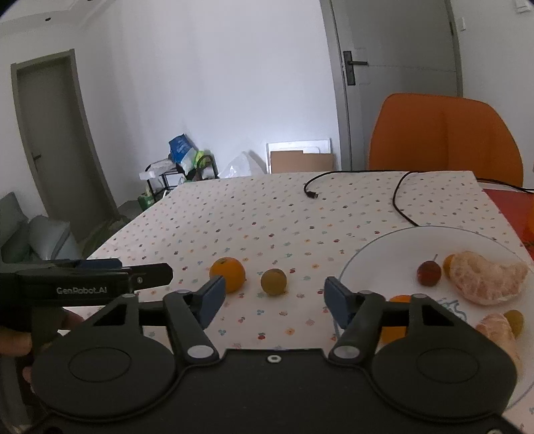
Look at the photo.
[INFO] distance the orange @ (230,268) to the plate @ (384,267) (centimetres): 15.6
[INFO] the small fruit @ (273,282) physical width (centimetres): 2.6
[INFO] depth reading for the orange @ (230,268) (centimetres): 25.4
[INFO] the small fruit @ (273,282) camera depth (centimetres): 24.3
